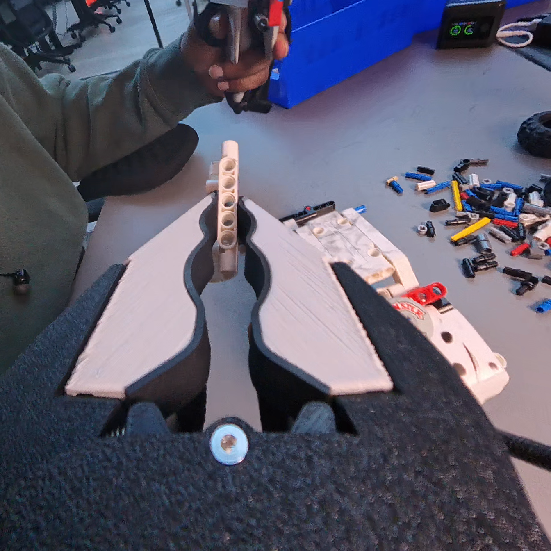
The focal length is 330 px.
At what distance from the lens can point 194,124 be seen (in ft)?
1.546

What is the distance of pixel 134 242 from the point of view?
1.087 ft

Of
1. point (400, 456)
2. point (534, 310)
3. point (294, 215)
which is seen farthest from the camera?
point (294, 215)

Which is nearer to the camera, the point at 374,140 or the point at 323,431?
the point at 323,431

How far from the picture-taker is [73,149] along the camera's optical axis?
348 mm

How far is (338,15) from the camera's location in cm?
40.1

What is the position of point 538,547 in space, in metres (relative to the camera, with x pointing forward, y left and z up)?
(0.056, -0.035, -0.036)

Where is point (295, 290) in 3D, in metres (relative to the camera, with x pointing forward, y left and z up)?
(0.089, -0.004, -0.003)

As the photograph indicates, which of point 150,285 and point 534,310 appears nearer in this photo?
point 150,285

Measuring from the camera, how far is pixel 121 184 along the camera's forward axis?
37.3 centimetres

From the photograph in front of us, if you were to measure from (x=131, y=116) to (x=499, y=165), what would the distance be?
1.282 feet

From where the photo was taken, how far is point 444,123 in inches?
15.64

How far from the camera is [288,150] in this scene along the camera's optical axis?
40.0 cm

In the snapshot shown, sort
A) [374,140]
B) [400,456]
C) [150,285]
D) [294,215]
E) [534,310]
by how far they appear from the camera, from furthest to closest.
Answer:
[374,140]
[294,215]
[534,310]
[150,285]
[400,456]

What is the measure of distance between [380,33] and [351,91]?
0.102 m

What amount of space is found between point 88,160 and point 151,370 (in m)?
0.390

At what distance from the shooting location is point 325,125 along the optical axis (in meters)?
0.425

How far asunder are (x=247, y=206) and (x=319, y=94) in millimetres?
441

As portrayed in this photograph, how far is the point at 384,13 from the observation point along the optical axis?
1.475ft

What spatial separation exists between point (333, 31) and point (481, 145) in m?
0.237

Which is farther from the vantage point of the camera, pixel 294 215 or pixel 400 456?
pixel 294 215

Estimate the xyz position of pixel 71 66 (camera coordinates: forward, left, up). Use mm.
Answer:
(2773, 2023, 2069)

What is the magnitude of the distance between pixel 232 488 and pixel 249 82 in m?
0.325
